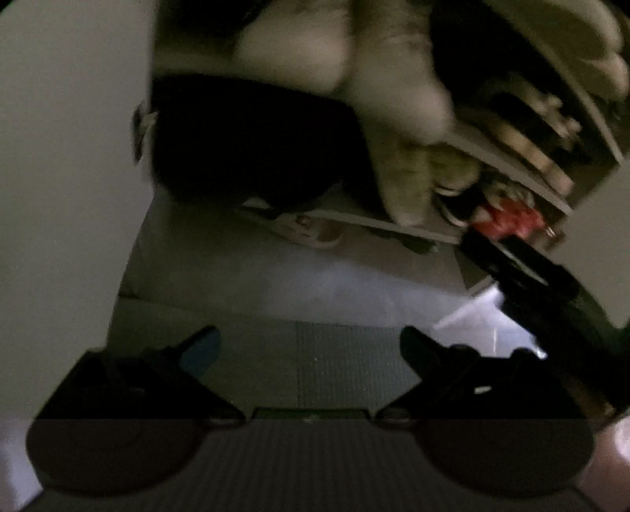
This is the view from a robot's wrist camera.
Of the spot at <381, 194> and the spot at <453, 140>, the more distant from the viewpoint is the spot at <381, 194>.
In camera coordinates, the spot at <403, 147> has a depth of thirty-five centimetres.
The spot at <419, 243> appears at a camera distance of seventy-one centimetres.
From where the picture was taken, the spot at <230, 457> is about five centimetres away.
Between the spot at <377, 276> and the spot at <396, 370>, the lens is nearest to the spot at <396, 370>.
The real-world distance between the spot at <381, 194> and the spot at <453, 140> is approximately thirteen centimetres.
